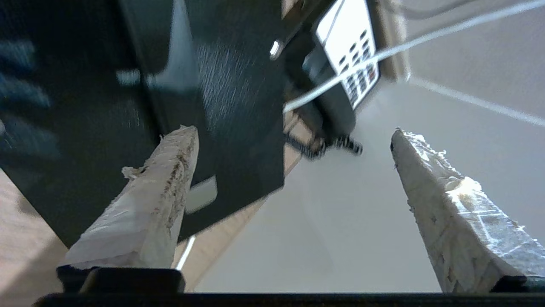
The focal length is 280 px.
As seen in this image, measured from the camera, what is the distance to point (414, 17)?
33.4cm

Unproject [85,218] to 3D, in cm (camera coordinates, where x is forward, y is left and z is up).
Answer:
(16.0, 11.1, -3.7)

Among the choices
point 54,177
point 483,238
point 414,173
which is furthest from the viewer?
point 54,177

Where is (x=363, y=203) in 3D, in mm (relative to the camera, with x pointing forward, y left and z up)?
(419, -137, -73)

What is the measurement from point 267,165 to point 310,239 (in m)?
0.24

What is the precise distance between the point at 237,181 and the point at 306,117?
0.18m

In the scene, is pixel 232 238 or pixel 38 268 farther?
pixel 232 238

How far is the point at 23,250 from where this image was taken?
288 millimetres

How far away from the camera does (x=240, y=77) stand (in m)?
0.17

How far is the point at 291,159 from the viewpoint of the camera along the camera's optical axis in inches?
19.83

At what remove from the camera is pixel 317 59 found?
0.31 meters

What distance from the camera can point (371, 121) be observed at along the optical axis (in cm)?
47.3

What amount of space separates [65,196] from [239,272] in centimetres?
37.4

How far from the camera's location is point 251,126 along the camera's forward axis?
0.656ft

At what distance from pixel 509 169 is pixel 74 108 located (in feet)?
1.48

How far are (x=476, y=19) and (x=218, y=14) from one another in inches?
11.26

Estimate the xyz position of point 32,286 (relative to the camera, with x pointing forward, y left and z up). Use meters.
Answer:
(0.312, 0.275, -0.149)

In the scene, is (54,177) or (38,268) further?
(38,268)

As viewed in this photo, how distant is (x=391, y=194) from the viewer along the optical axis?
1.328 ft

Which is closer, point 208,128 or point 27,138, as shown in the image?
point 27,138

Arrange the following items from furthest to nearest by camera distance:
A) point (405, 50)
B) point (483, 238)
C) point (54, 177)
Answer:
point (405, 50) > point (54, 177) > point (483, 238)

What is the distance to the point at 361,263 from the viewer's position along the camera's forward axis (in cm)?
38.3

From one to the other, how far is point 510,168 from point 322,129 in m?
0.24
